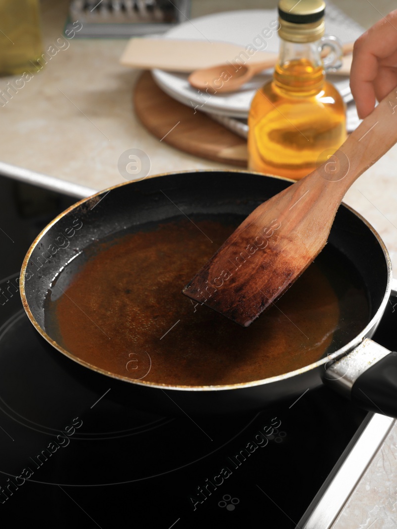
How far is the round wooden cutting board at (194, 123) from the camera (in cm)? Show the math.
Opposite edges: (134, 86), (246, 165)
Physical span across the line of sight ≈ 18.0 cm
Span in the image = √((246 − 134)² + (165 − 86)²) = 137 px
Focal length ≈ 690 px
Depth = focal length × physical span / span in the image = 690 × 18.0 / 137 = 90.7 cm
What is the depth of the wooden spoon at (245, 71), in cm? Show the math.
Opposite edges: (188, 80), (351, 52)
Physical span across the line of sight ≈ 21.7 cm
Span in the image = √((351 − 188)² + (80 − 52)²) = 165 px
Depth = focal length × physical span / span in the image = 690 × 21.7 / 165 = 90.7 cm
